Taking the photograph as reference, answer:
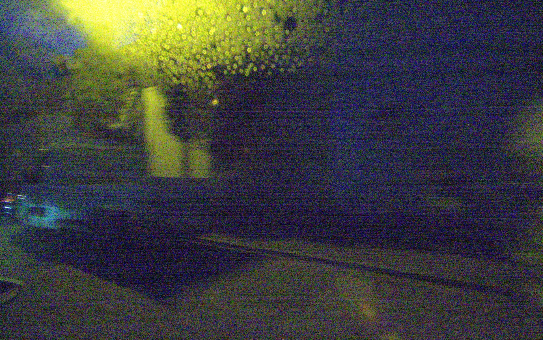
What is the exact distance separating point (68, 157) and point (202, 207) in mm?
3187

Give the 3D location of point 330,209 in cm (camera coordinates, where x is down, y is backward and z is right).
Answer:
(109, -924, 195)

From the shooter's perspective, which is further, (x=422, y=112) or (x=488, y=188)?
(x=422, y=112)

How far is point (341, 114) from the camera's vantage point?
9024 mm

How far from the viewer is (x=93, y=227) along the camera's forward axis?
17.2ft

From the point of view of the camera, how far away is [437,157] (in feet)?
24.9

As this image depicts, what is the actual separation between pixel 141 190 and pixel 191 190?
3.33 feet

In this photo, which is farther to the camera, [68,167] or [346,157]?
[346,157]

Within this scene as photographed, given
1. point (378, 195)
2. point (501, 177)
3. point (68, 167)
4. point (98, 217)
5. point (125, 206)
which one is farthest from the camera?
point (378, 195)

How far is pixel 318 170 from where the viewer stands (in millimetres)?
9361

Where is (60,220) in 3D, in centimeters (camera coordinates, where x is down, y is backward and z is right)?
(101, -647, -492)

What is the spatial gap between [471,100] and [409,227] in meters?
3.57

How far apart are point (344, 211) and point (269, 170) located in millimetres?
3178

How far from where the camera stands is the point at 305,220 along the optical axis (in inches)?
334

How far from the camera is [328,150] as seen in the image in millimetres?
9265

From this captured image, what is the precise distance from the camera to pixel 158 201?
182 inches

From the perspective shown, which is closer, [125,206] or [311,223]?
[125,206]

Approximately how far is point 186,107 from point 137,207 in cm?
479

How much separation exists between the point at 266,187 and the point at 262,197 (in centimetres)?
41

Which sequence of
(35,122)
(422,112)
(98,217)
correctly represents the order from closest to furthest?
1. (98,217)
2. (422,112)
3. (35,122)

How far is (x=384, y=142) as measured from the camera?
8.31 meters

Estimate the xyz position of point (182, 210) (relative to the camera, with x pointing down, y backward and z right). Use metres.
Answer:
(0.66, -5.42, -1.75)

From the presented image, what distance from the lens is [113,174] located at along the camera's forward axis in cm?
684
